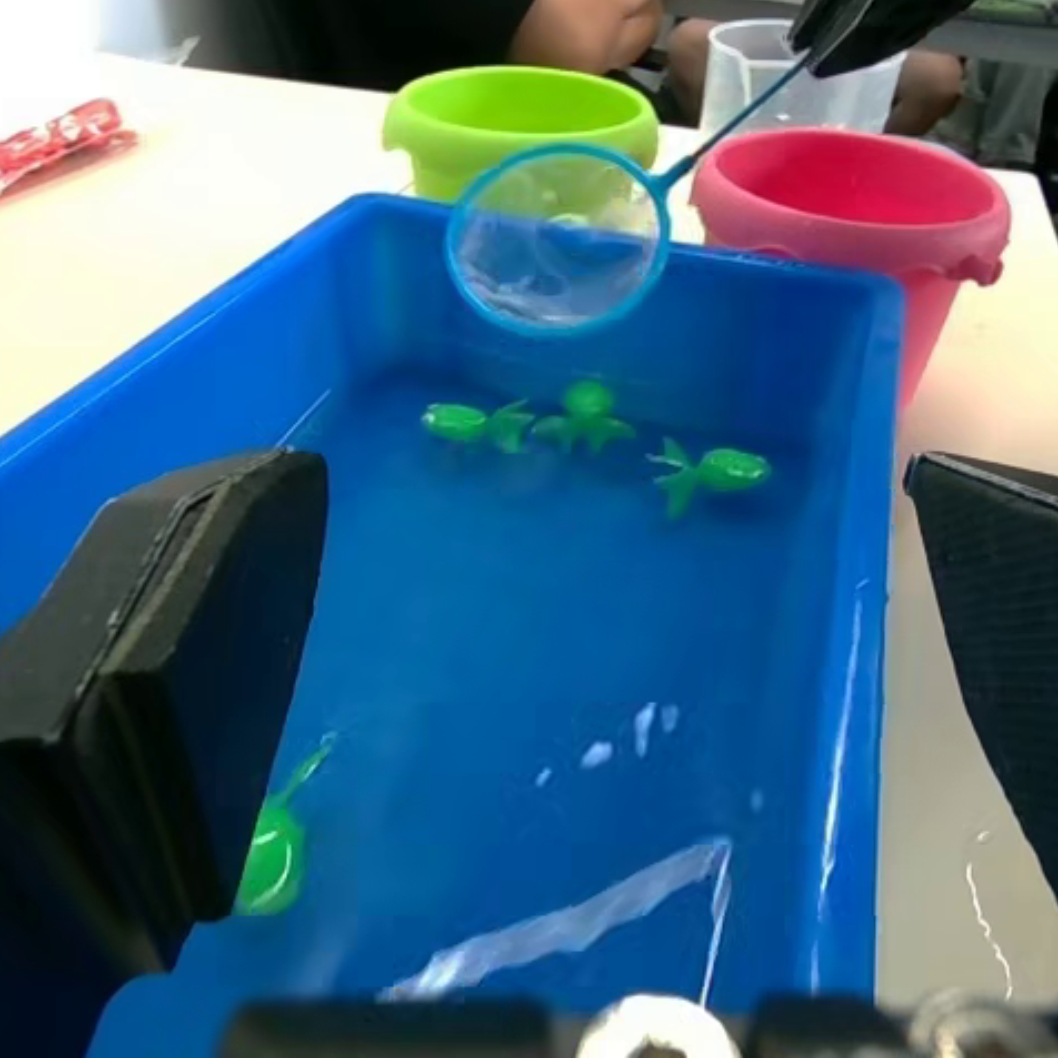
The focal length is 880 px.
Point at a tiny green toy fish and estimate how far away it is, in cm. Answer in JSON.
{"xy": [587, 401], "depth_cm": 31.0}
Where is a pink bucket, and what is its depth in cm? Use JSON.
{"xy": [899, 207], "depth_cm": 34.9}
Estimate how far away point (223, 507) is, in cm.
7.1
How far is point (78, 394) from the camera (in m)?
0.210
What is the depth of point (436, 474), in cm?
30.2
